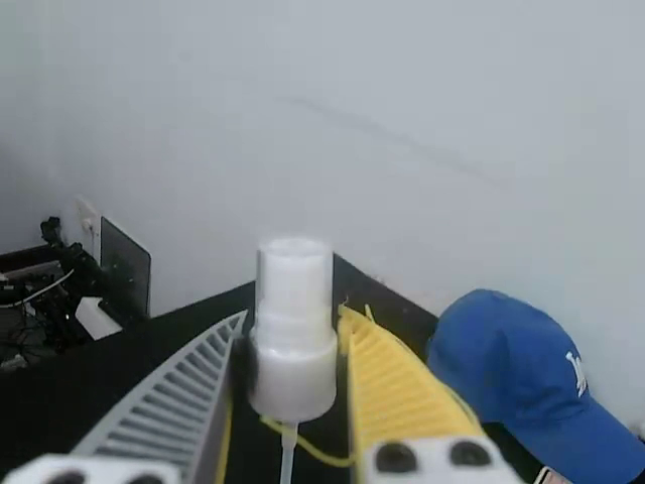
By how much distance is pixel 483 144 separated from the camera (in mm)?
593

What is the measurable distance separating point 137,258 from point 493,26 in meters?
1.18

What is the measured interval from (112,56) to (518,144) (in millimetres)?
1122

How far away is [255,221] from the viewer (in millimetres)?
970

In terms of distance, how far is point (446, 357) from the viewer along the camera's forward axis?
1.895ft

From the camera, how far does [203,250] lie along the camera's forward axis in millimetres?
1145

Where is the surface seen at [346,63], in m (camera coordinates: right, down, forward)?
(0.056, -0.271, 0.715)

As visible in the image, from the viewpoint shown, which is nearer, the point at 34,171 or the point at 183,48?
the point at 183,48

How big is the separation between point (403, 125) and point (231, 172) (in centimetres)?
45.0

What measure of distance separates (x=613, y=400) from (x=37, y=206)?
1885 mm

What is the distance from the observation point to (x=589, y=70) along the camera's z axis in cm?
49.5

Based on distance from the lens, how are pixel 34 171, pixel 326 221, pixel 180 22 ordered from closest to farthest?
pixel 326 221, pixel 180 22, pixel 34 171

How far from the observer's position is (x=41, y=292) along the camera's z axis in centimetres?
173.4

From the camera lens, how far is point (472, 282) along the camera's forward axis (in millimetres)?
647

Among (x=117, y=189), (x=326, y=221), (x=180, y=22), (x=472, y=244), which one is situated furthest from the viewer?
(x=117, y=189)

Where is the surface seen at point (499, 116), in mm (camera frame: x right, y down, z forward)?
(234, -150, 570)

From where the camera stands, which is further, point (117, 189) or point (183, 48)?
point (117, 189)

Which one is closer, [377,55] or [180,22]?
[377,55]

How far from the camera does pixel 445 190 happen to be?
2.110 feet

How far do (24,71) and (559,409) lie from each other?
70.99 inches

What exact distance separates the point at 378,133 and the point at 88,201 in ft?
4.09

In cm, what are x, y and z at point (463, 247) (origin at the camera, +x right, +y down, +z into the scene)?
(21.4, 1.4, 64.3)

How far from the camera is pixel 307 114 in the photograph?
0.80 m
